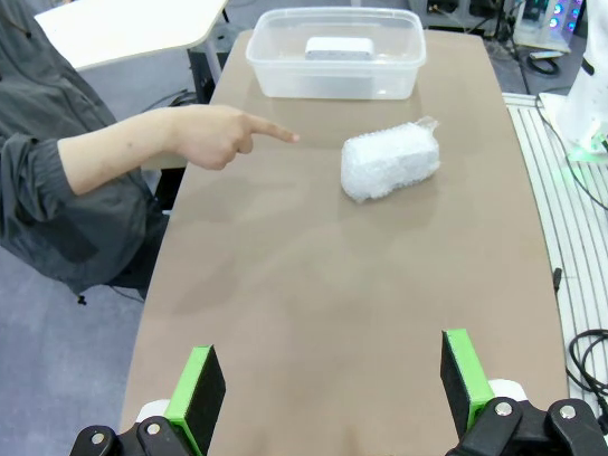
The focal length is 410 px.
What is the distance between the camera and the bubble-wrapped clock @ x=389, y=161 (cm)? Roughly 56.8 centimeters.
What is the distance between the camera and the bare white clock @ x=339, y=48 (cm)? Roughly 73.1 centimeters.
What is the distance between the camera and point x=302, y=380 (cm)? Roughly 48.7 centimeters.
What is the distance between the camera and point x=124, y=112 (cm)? Roughly 227.1 centimeters.
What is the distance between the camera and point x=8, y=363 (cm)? Roughly 143.5 centimeters.
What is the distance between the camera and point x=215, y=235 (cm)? Roughly 61.5 centimeters.
